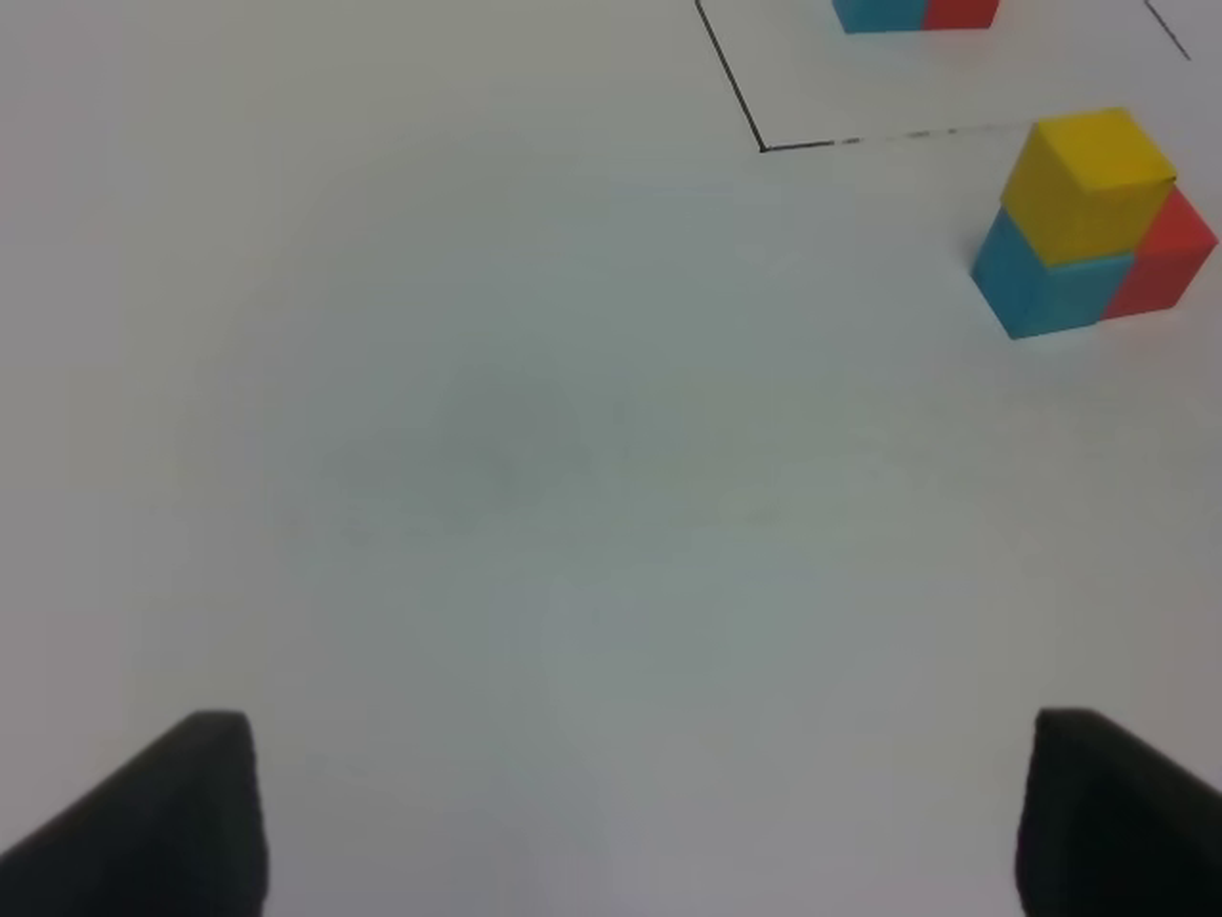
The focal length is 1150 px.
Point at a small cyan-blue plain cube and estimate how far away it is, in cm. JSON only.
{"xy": [1033, 297], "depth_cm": 45.2}
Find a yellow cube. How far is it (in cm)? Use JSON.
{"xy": [1093, 180], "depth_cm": 41.0}
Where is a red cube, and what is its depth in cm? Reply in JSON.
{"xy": [1177, 243], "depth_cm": 45.1}
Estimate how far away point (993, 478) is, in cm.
42.4
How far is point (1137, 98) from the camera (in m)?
0.565
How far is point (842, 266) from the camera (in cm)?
47.7
